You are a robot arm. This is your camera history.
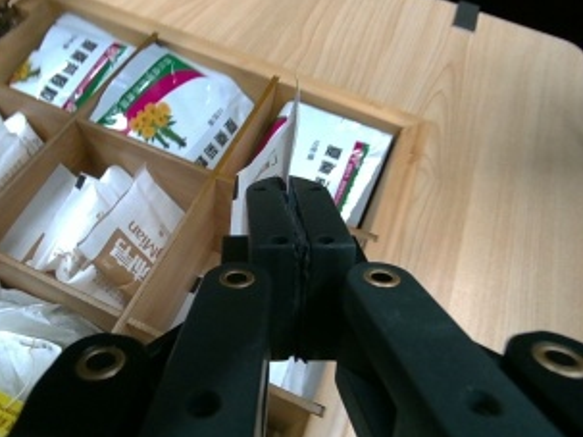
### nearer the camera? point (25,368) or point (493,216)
Point (25,368), I think.

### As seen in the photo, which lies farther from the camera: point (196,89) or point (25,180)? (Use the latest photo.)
Point (196,89) sits farther back.

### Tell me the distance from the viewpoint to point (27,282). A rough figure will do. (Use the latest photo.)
The depth is 14 centimeters.

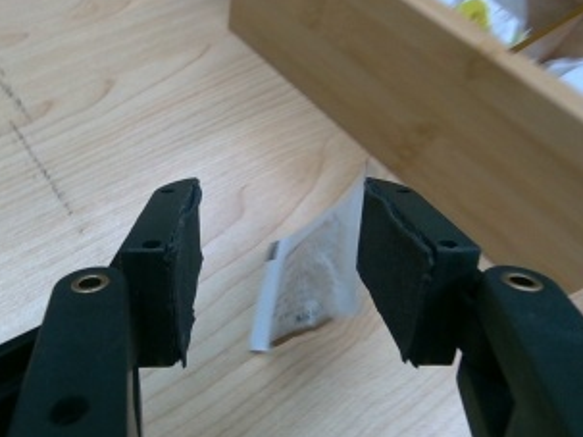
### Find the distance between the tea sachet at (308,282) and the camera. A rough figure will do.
16 centimeters.

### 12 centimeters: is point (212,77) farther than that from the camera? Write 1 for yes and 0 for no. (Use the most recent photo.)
1

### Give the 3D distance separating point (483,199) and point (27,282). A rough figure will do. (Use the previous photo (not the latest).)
It's about 28 centimeters.

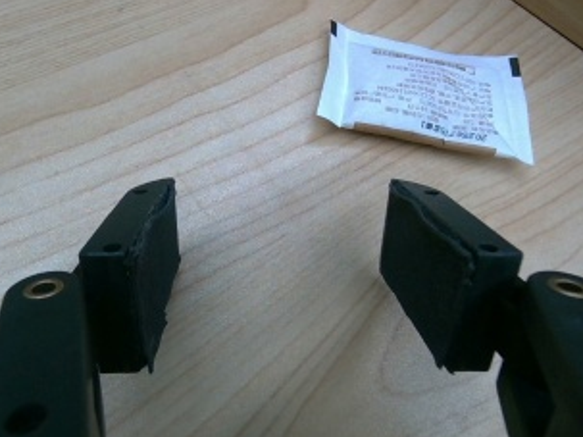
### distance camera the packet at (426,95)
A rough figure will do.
It's about 14 centimeters away.

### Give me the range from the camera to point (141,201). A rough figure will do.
Depth: 8 centimeters.

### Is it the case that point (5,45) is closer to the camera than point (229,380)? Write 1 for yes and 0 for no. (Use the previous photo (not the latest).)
0

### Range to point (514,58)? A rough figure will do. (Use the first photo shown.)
40 centimeters.

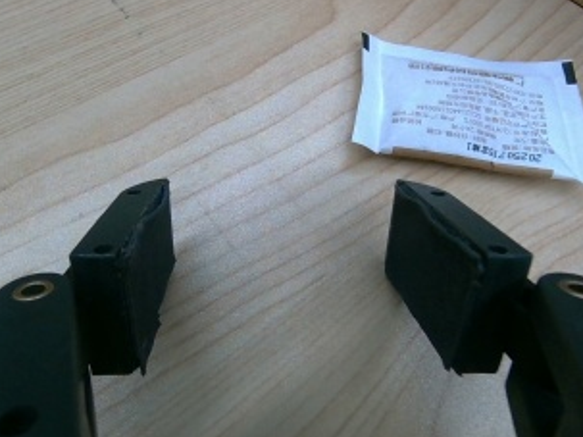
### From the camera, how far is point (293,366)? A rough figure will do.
Depth: 9 centimeters.

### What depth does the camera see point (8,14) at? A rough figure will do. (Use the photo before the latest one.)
I'd estimate 13 centimeters.

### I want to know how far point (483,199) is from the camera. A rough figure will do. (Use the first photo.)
That's 30 centimeters.

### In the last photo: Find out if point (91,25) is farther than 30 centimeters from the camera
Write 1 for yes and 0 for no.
0

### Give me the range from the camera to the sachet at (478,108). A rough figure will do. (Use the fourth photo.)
About 13 centimeters from the camera.

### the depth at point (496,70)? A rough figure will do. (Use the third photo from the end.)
I'd say 16 centimeters.

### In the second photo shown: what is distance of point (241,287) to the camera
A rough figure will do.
17 centimeters or so.

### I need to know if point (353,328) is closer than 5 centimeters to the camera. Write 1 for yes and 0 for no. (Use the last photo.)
0

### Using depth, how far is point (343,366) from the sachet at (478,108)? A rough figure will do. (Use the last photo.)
Straight line: 8 centimeters.

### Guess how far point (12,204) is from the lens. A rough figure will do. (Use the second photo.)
About 16 centimeters.

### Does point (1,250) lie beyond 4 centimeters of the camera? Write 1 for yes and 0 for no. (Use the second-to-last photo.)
1

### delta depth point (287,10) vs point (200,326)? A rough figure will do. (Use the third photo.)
Close to 6 centimeters.

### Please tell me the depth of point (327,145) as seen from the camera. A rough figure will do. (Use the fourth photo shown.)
It's about 12 centimeters away.

